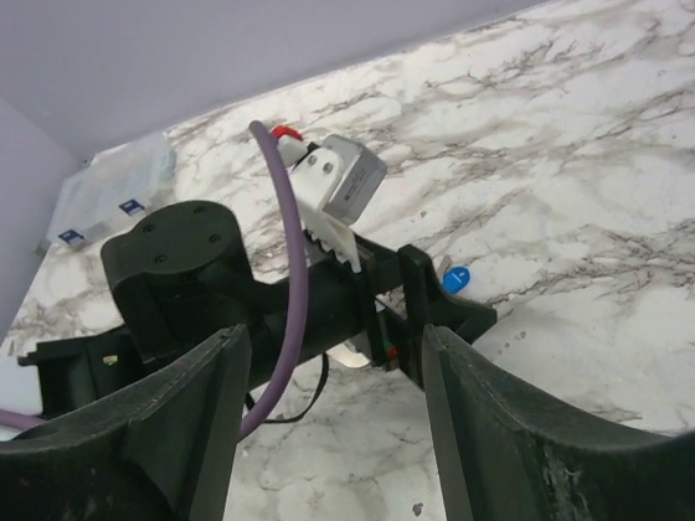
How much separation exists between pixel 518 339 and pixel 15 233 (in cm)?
82.9

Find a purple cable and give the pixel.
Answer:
(298, 272)

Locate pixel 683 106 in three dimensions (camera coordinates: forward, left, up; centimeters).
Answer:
(43.6, -30.4, 14.0)

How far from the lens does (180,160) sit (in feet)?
2.523

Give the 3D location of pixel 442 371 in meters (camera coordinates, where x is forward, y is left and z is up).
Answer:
(0.119, -0.023, -0.027)

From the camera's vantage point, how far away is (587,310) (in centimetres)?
37.7

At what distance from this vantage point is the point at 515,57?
1.854 ft

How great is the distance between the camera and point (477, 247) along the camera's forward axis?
1.480 feet

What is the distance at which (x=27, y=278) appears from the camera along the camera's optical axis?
0.827 meters

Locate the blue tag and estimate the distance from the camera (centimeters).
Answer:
(457, 280), 43.9 centimeters

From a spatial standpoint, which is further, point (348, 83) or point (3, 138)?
point (3, 138)

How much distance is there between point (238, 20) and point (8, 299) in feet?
1.891

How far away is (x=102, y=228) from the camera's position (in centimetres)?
73.0

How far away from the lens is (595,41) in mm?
524

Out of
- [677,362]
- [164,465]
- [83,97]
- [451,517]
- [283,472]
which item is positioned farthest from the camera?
[83,97]

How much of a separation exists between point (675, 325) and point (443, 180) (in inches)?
9.99

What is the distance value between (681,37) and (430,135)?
10.28 inches

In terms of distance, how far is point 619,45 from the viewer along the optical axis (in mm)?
507

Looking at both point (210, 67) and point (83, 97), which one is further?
point (83, 97)
